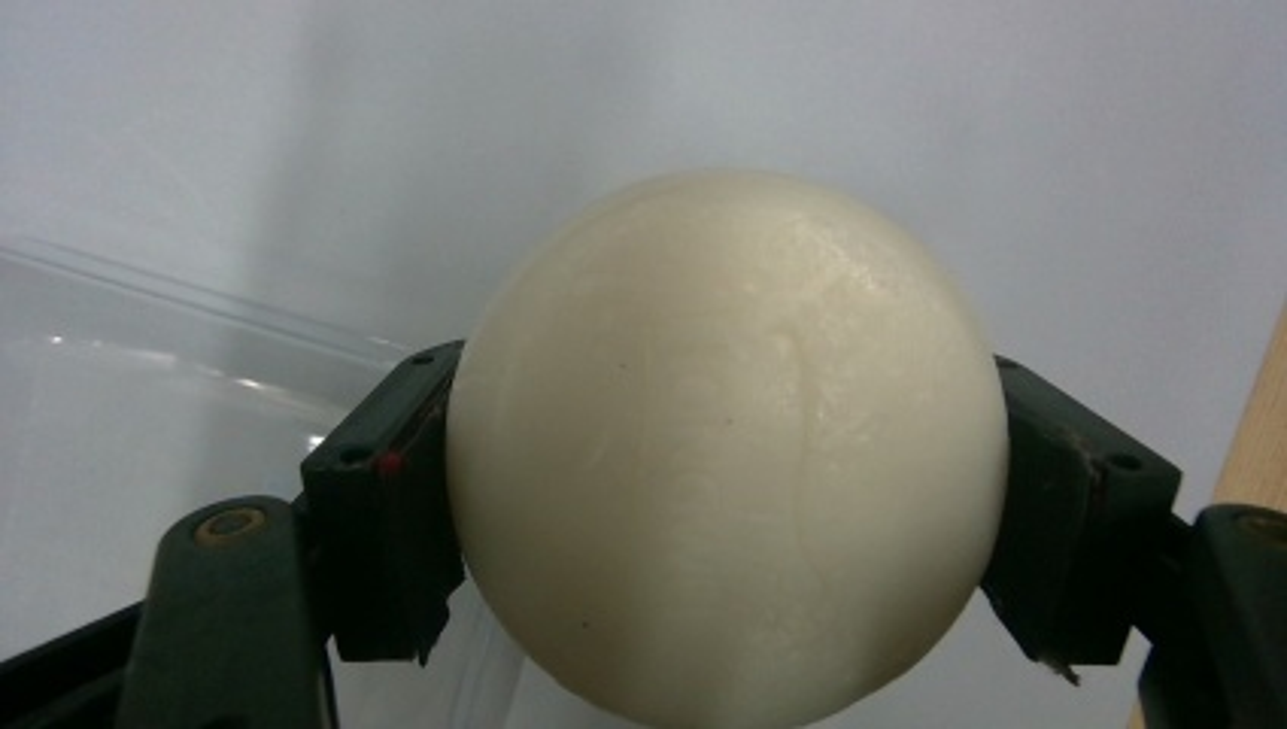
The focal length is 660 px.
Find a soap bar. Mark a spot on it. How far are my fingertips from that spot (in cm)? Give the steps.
Where the fingertips would meet: pixel (699, 408), depth ≈ 11.4 cm
Soap bar: pixel (726, 417), depth ≈ 6.8 cm
Forward = object depth − fingertip depth = 6.8 − 11.4 = -4.6 cm
Right of the fingertips ≈ -0.1 cm
Down from the fingertips ≈ -0.2 cm
Total distance = √(forward² + right² + down²) = √((-4.6)² + (-0.1)² + (-0.2)²) = 4.6 cm
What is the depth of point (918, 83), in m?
0.13
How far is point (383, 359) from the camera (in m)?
0.14
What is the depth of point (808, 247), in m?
0.07
